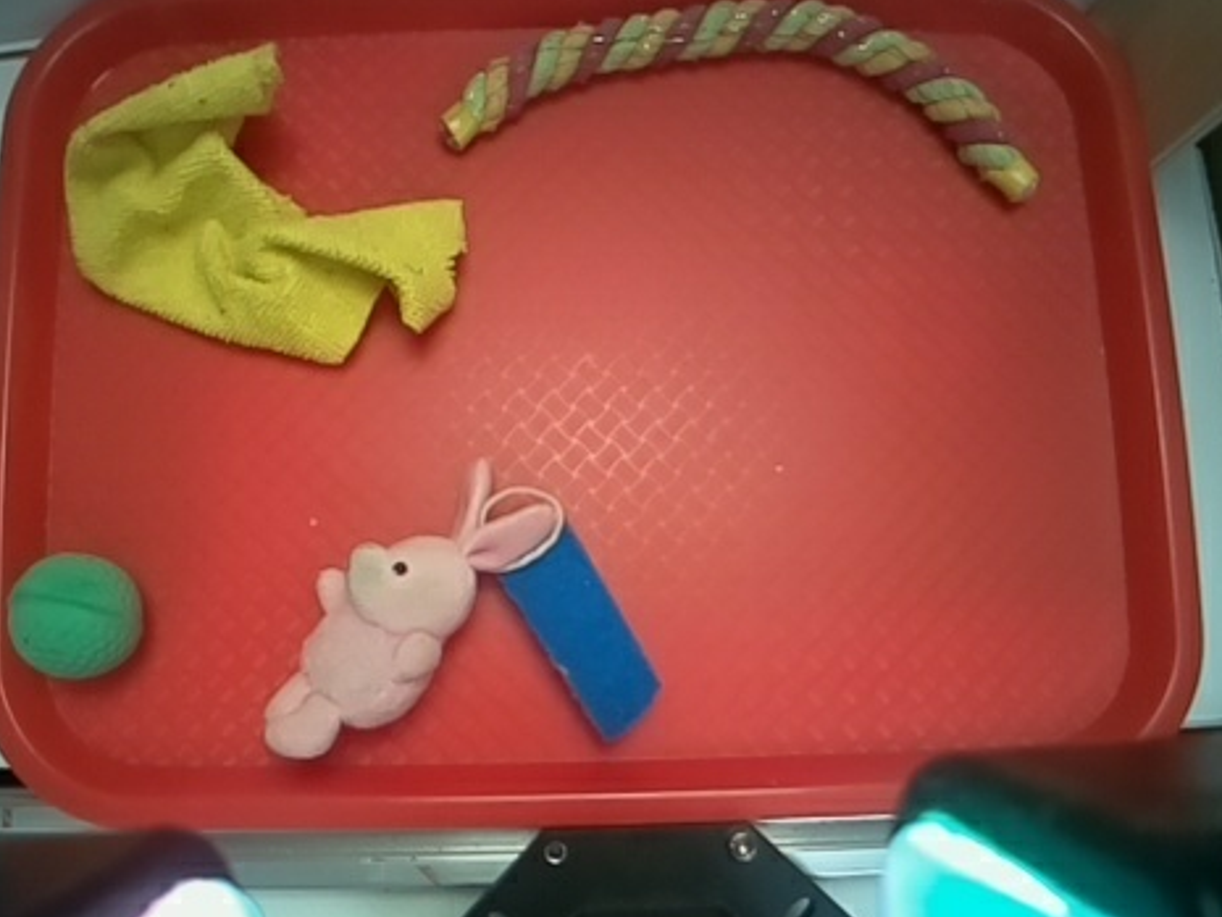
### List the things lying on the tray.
yellow cloth, twisted rope-like stick, green ball, pink plush rabbit, blue strip

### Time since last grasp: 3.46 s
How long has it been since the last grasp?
It has been 3.46 seconds since the last grasp.

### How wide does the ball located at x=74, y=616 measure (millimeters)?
38

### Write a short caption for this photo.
A few soft toys and a cloth lie spread out on a red tray.

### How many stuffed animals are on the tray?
There is one stuffed animal on the tray.

